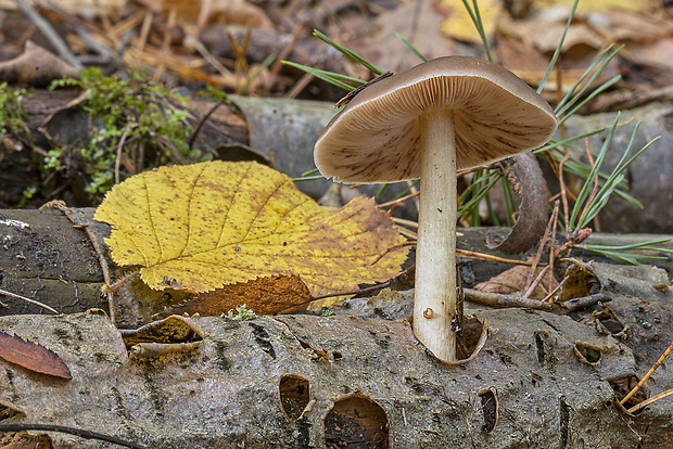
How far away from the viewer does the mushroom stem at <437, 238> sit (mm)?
243
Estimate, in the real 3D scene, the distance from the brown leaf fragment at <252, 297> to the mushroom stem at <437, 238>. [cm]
5.4
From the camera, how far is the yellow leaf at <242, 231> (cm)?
26.7
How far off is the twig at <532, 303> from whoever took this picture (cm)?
25.6
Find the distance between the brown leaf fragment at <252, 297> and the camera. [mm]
239
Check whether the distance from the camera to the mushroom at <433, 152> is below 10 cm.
no
